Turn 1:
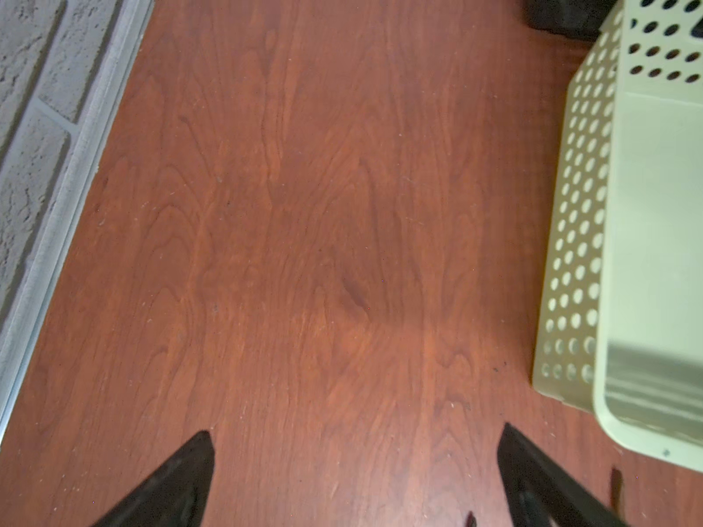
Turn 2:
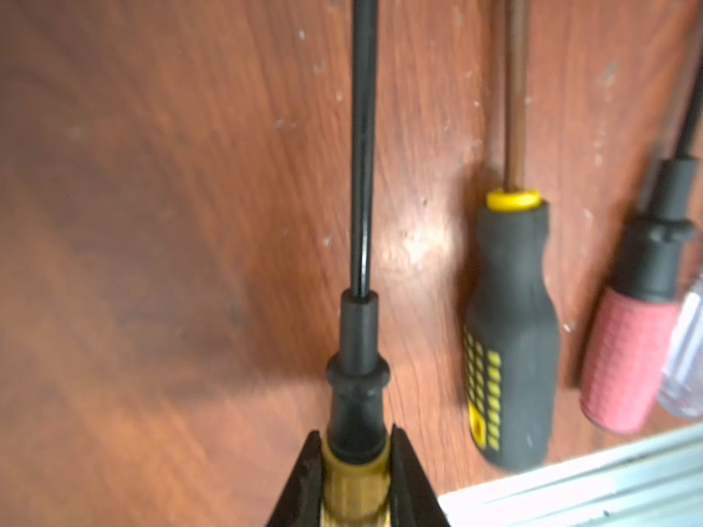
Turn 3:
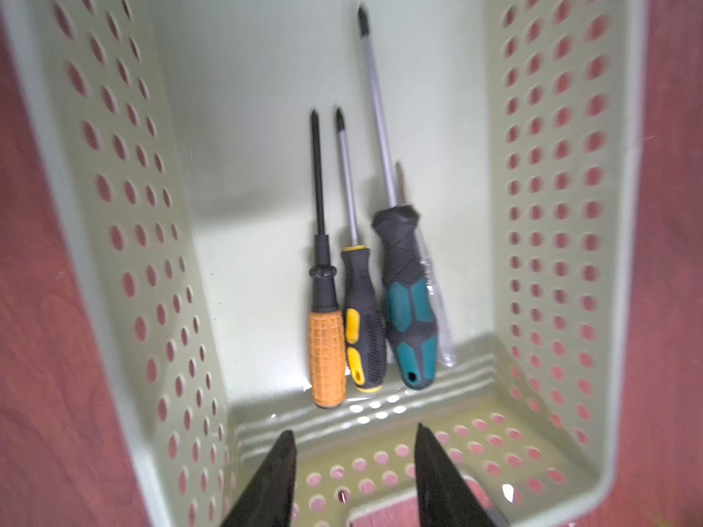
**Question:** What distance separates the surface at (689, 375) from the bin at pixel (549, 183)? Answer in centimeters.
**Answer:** About 30.0 centimeters

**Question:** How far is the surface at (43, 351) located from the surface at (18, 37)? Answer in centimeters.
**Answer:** About 15.0 centimeters

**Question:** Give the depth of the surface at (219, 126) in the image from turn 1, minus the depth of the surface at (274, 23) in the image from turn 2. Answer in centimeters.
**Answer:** 24.0 centimeters

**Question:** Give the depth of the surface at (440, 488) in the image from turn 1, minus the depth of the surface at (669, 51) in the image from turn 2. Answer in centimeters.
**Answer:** 13.1 centimeters

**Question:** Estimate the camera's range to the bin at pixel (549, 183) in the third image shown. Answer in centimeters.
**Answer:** About 15.8 centimeters

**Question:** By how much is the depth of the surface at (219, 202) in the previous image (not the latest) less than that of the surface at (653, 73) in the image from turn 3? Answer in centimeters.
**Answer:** 14.0 centimeters

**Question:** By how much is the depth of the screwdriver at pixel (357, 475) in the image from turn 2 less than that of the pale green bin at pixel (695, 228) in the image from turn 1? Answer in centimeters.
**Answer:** 16.1 centimeters

